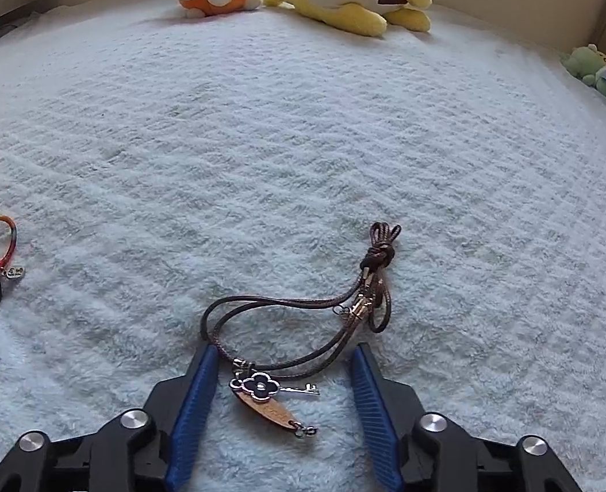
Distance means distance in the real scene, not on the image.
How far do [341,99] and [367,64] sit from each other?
107 mm

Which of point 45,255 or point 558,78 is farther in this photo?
point 558,78

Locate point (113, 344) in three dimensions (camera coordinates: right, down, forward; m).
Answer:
(-0.067, 0.034, 0.108)

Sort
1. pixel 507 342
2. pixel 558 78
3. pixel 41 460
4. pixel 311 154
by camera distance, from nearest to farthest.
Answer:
1. pixel 41 460
2. pixel 507 342
3. pixel 311 154
4. pixel 558 78

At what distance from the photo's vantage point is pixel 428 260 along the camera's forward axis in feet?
0.497

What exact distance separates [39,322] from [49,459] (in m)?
0.074

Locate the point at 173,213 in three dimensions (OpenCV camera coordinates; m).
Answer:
(-0.059, -0.015, 0.154)

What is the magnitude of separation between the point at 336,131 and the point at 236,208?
94 millimetres

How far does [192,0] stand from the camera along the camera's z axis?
0.406 meters

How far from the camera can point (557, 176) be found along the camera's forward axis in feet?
0.772

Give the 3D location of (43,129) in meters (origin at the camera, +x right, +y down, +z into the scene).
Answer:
(-0.191, -0.092, 0.201)

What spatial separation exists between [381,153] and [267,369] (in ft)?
0.484

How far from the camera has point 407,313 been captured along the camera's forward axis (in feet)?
0.430

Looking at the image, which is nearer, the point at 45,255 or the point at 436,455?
the point at 436,455

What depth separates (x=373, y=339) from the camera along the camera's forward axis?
12.2cm

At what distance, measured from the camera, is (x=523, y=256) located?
0.536 feet

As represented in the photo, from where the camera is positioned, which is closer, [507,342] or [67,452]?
[67,452]

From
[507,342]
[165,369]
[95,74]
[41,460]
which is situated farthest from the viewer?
[95,74]

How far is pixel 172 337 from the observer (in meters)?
0.113

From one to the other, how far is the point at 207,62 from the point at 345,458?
1.025 ft

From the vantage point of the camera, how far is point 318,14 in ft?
1.368

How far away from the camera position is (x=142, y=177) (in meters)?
0.170
